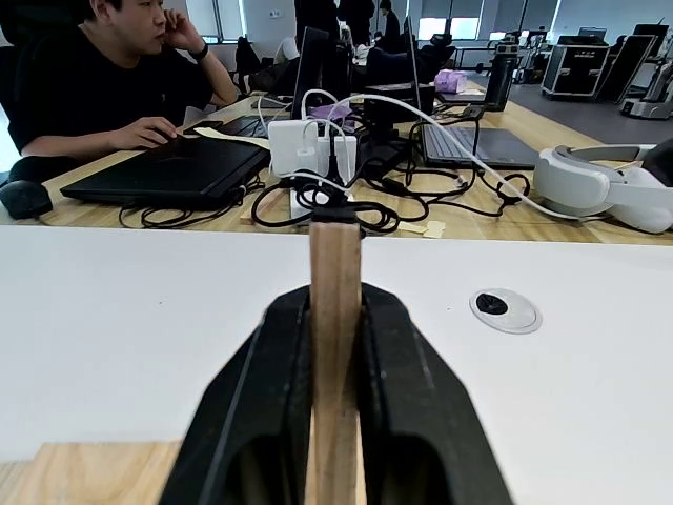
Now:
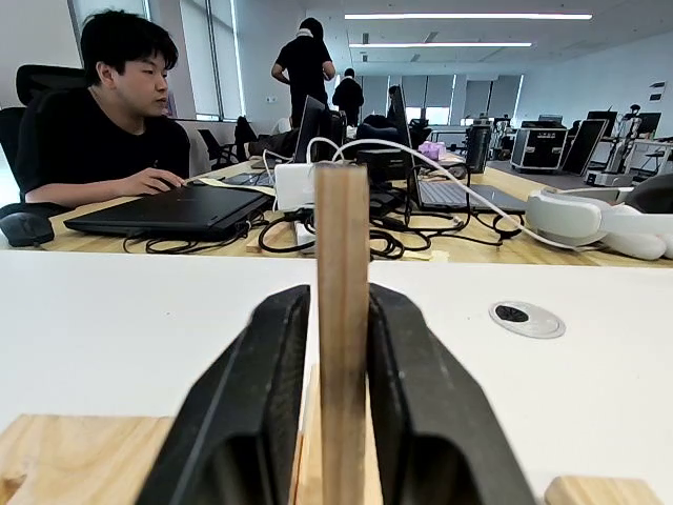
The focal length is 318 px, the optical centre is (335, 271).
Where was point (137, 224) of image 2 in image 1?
[132, 192]
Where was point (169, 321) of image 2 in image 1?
[163, 310]
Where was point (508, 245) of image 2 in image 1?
[509, 213]
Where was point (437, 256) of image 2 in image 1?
[433, 228]
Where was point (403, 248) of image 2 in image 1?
[398, 219]
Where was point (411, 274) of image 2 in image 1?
[403, 252]
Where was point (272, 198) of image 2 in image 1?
[269, 155]
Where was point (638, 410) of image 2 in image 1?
[590, 417]
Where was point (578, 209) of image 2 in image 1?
[586, 179]
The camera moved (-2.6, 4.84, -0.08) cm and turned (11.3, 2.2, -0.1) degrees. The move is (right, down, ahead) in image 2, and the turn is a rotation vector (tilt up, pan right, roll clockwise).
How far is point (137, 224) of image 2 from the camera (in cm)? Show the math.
In image 1: (132, 192)
Lens distortion: small
Corrected for the turn = (132, 192) rotated by (-11.3, -2.2, 0.1) degrees = (121, 255)
Shift in y = 255 - 224 = 31 px
Pixels from centre = 255 - 271 = -16 px
Depth = (focal length * move down - pixels from centre * move ahead) / shift = (318 * 4.84 - (-16) * (-0.08)) / 31 = (1539.12 - 1.28) / 31 = 1537.84 / 31 = 49.6 cm
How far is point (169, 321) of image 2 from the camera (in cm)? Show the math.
In image 1: (163, 310)
Lens distortion: small
Corrected for the turn = (163, 310) rotated by (-11.3, -2.2, 0.1) degrees = (138, 377)
Shift in y = 377 - 321 = 56 px
Pixels from centre = 377 - 271 = 106 px
Depth = (focal length * move down - pixels from centre * move ahead) / shift = (318 * 4.84 - 106 * (-0.08)) / 56 = (1539.12 - (-8.48)) / 56 = 1547.6 / 56 = 27.6 cm
